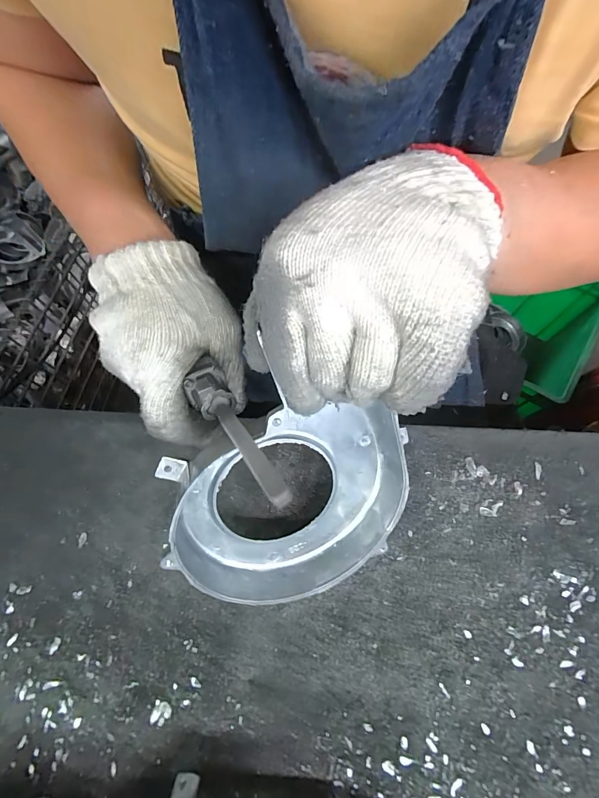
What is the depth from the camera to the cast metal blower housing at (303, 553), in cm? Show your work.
Edge pixels: (155, 475), (408, 475)
Physical span parallel to the image plane ≈ 16.7 cm
Span in the image = 408 − 155 = 253 px
Focal length ≈ 360 px
Depth = focal length × physical span ÷ span in the image = 360 × 16.7 ÷ 253 = 23.8 cm
